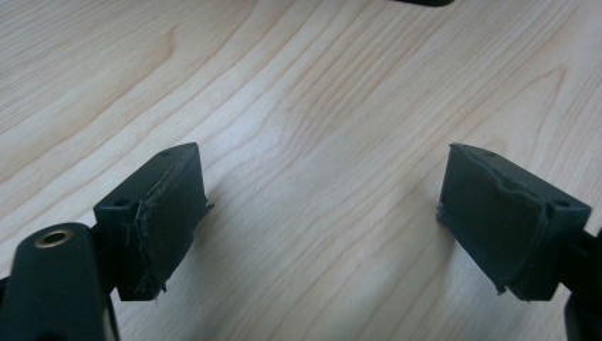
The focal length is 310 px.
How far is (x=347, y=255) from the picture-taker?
0.10 m

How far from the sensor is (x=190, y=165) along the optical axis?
8.4 centimetres

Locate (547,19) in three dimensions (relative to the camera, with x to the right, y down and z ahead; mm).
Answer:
(116, -70, 142)

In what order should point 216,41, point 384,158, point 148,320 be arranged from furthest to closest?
point 216,41 → point 384,158 → point 148,320

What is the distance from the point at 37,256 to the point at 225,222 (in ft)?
0.16

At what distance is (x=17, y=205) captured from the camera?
102 mm

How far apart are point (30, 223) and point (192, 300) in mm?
61

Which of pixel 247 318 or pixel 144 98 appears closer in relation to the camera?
pixel 247 318

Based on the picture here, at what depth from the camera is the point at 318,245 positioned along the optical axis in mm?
98

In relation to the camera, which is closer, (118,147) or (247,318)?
(247,318)

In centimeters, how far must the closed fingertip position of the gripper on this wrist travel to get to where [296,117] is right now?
3.0

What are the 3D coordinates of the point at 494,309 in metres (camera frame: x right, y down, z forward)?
(0.058, 0.041, 0.090)

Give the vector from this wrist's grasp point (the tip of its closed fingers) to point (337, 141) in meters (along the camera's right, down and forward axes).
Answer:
(0.003, -0.017, 0.001)

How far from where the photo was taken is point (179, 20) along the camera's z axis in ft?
0.46

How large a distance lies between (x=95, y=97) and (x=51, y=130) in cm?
2.0

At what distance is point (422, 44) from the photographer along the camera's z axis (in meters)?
0.13

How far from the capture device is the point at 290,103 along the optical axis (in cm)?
12.1

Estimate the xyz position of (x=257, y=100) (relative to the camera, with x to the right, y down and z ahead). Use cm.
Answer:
(-1.6, -2.7, 12.1)

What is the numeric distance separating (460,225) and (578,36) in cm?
12.3

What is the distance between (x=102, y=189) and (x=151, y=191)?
0.05 m

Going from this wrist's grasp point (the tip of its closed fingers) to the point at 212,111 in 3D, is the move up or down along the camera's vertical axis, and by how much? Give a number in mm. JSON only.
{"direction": "up", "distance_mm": 29}

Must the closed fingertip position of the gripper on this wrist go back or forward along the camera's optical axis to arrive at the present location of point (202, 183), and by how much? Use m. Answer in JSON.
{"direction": "back", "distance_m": 0.020}

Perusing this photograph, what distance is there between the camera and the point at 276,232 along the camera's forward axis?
99 mm

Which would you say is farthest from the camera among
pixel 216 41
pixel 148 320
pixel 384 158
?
pixel 216 41

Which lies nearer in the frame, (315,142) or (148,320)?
(148,320)

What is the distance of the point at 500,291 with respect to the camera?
0.07 meters

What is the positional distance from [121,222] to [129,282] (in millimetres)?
14
